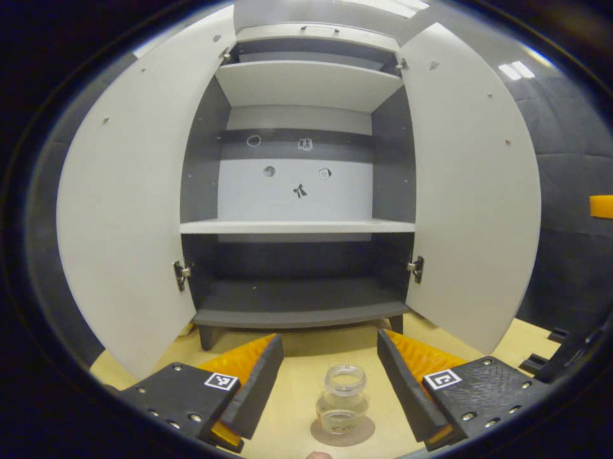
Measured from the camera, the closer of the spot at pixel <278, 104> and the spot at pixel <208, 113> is the spot at pixel <208, 113>.
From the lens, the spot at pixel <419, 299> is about 351 mm away.
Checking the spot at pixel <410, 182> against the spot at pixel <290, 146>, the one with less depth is the spot at pixel <410, 182>.
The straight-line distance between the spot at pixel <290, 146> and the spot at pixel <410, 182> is 403 mm.
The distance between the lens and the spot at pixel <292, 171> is 636 mm.
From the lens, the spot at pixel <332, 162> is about 644 mm away.
